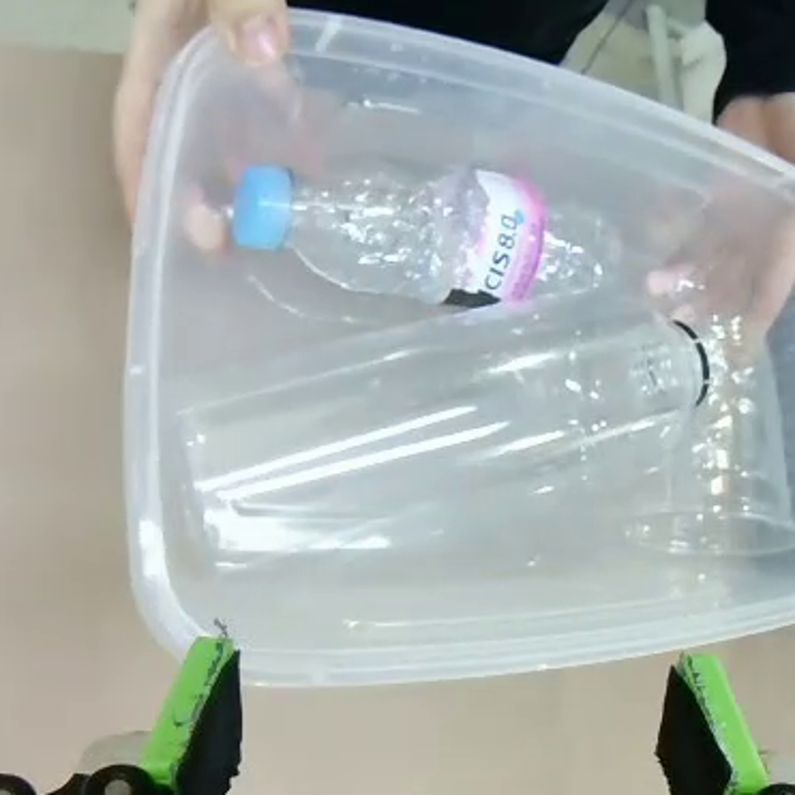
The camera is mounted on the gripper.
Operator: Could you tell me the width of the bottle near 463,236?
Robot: 5.1 centimetres
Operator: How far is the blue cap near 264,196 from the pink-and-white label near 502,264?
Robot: 9.8 centimetres
